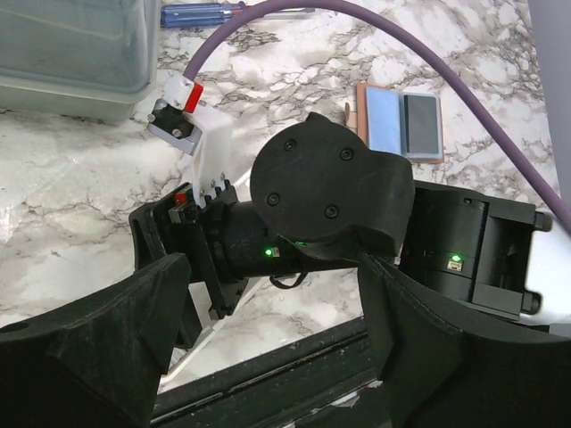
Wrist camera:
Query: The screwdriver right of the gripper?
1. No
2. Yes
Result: 1. No
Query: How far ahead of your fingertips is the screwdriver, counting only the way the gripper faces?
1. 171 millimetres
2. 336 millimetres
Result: 2. 336 millimetres
